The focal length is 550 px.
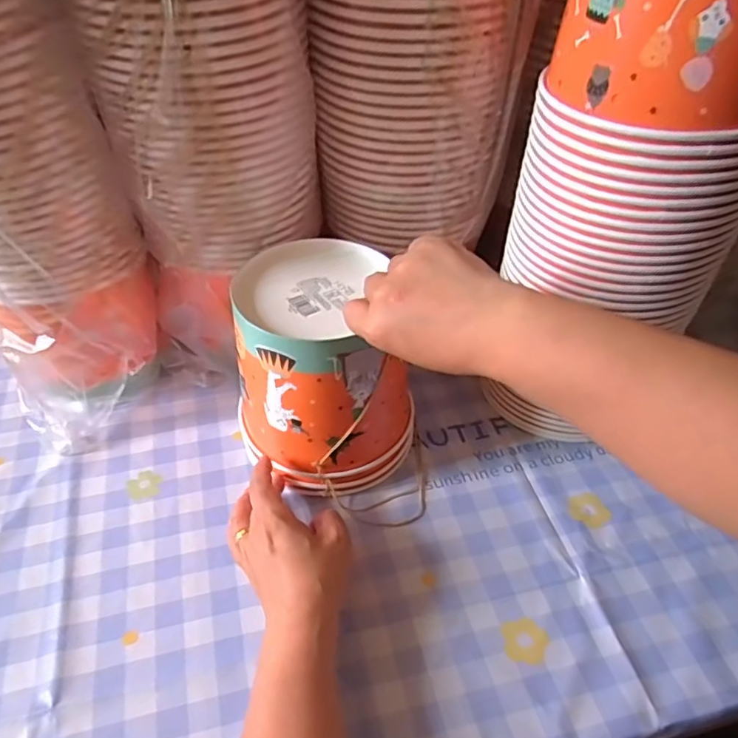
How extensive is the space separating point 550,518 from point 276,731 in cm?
28.8

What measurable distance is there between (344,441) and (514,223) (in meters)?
0.23

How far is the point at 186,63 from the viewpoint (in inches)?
15.11

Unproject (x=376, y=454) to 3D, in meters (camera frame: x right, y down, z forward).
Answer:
(0.007, 0.080, 0.469)

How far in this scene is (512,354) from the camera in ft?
0.99

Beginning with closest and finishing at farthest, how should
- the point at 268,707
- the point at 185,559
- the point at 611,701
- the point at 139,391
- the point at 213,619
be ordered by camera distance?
1. the point at 268,707
2. the point at 611,701
3. the point at 213,619
4. the point at 185,559
5. the point at 139,391

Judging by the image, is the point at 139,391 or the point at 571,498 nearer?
the point at 571,498

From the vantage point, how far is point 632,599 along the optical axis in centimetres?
40.7

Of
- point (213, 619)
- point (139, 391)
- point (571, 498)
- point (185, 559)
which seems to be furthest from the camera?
point (139, 391)

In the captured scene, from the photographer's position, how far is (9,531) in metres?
0.46

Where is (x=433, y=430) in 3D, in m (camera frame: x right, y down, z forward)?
(0.065, 0.067, 0.542)

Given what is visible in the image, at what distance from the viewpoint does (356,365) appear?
410 mm

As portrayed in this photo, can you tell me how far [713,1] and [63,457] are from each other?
57.7 cm

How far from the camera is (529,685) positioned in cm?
35.6

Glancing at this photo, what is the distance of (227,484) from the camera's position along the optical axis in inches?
19.44

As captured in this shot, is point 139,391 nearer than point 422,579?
No

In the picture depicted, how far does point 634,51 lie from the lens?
1.121ft

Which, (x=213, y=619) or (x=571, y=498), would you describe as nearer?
(x=213, y=619)

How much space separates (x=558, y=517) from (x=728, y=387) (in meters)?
0.26

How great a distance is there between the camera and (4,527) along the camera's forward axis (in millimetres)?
461

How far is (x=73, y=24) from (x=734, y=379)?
45.6 cm

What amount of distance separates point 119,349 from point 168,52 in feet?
0.84

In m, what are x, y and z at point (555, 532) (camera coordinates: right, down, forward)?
(0.162, 0.145, 0.452)
